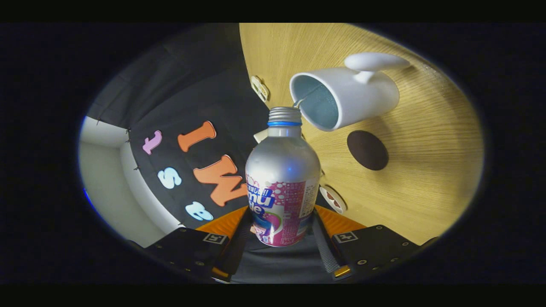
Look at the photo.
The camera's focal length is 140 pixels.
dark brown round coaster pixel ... (x=367, y=150)
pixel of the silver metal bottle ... (x=282, y=170)
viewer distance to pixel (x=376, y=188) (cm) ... 20.6
